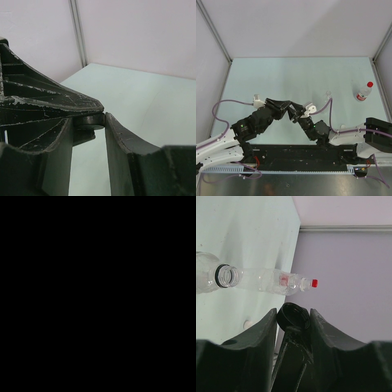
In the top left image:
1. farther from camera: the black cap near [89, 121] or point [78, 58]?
Point [78, 58]
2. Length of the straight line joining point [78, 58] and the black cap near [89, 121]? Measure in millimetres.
811 millimetres
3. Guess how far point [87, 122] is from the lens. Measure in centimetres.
13.7 centimetres
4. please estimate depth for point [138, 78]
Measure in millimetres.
693 millimetres
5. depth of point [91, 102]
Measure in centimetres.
14.1 centimetres
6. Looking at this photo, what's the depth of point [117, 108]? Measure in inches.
21.7 inches
